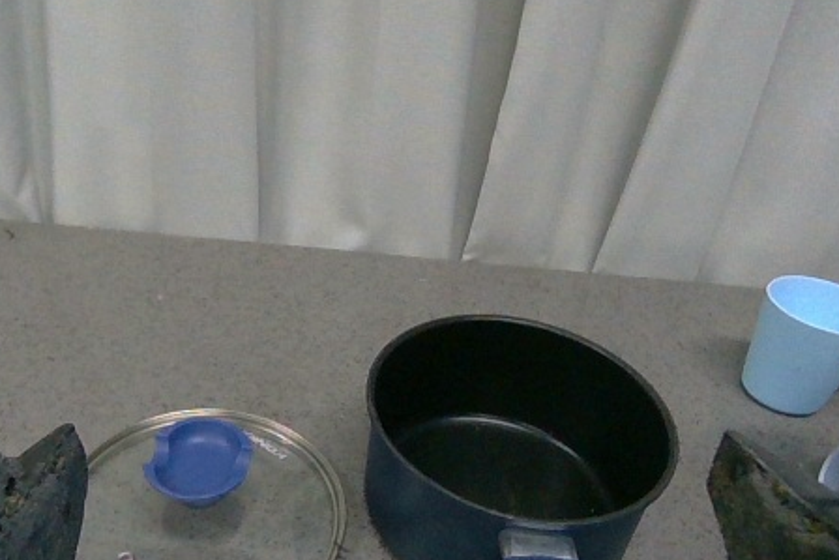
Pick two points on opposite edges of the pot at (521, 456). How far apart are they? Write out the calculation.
Physical size ≈ 13.4 cm
Edge pixels: (371, 519), (627, 544)
Apparent size = √((627 - 371)² + (544 - 519)²) = 257 px
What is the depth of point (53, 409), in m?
0.514
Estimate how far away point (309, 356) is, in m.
0.577
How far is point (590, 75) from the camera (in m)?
0.608
